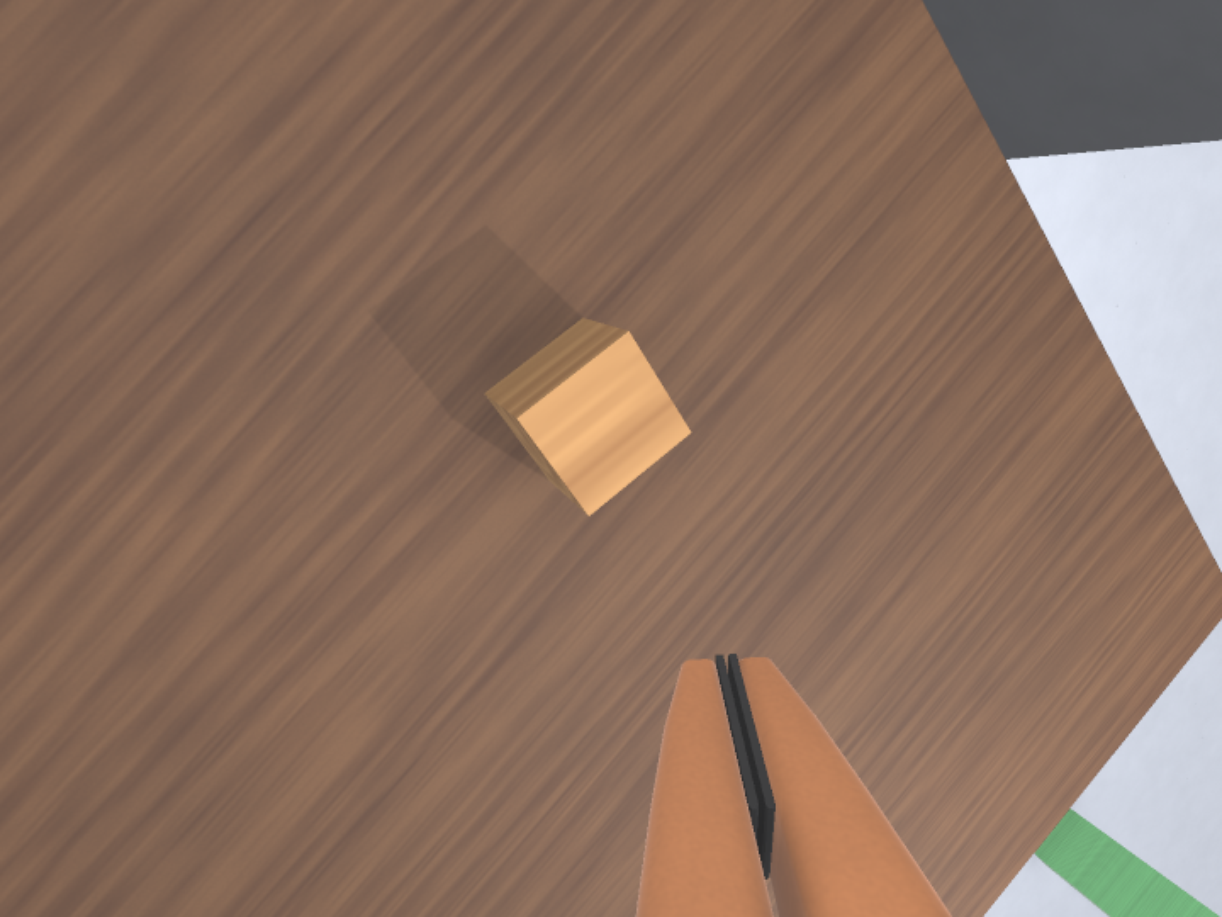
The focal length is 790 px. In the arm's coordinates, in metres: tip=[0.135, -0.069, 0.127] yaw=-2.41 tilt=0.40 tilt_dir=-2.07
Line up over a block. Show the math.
Block: at (589, 411)
Spot straight below the gripper: (496, 458)
Offset right in the image ≈ 0.017 m
Offset up in the image ≈ 0.017 m
Image right, in the arm's axes = (cos(yaw), sin(yaw)) = (cos(-2.41), sin(-2.41)) = (-0.744, -0.668)
Image up, in the arm's axes = (-sin(yaw), cos(yaw)) = (0.668, -0.744)
Move = offset right × image right + offset up × image up = 0.017 × (-0.744, -0.668) + 0.017 × (0.668, -0.744) = (-0.001, -0.024) m
New position = tip + move = (0.135, -0.069) + (-0.001, -0.024) = (0.134, -0.093) m
Length of the move = √((-0.001)² + (-0.024)²) = 0.024 m
Lined up already (within 0.02 m)? 0.024 ≥ 0.02, so no
